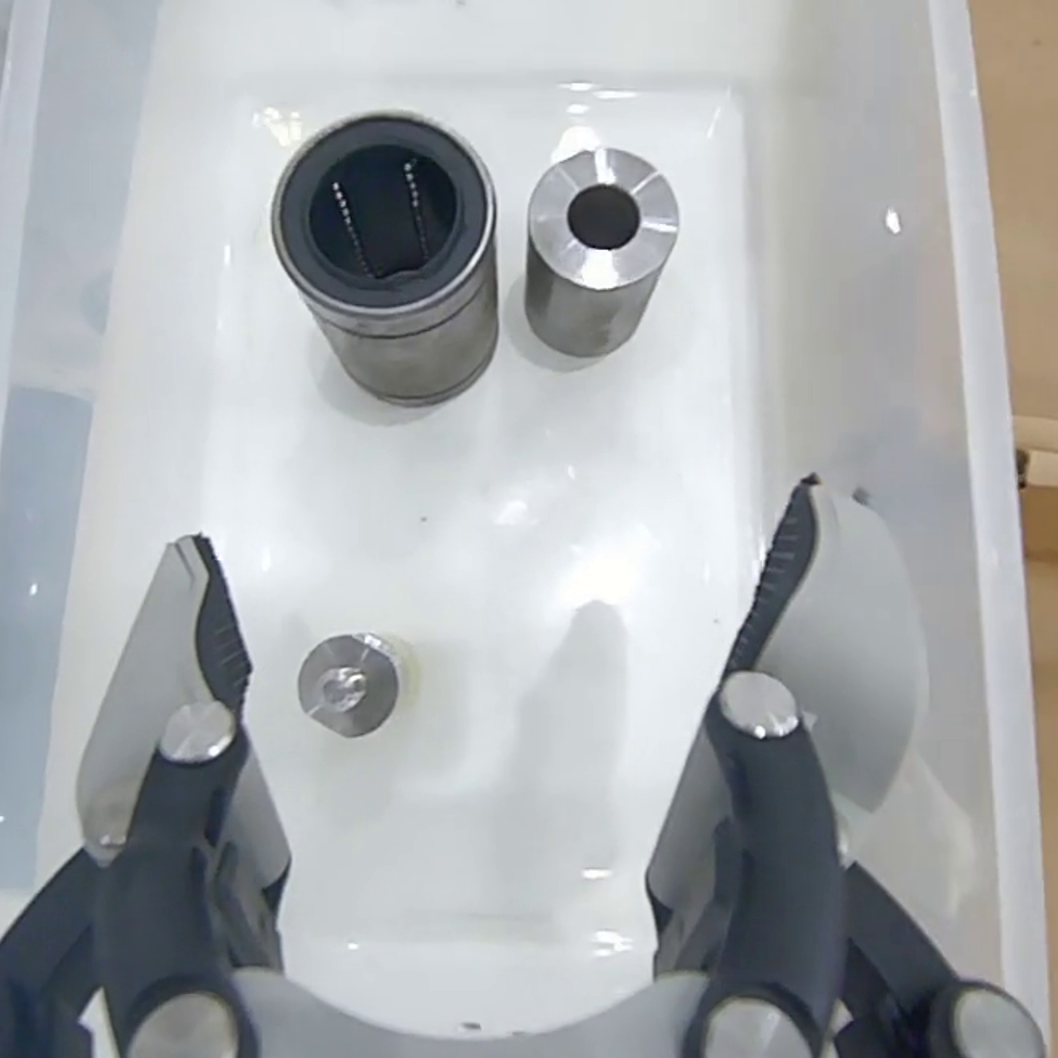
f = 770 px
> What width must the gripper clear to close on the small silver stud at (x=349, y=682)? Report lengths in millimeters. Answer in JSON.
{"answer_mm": 27}
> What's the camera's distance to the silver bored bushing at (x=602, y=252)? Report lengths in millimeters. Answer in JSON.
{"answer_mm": 192}
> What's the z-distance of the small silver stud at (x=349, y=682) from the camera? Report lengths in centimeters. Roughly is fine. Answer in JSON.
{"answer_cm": 19}
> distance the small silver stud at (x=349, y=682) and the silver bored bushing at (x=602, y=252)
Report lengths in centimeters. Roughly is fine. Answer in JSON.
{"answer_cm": 13}
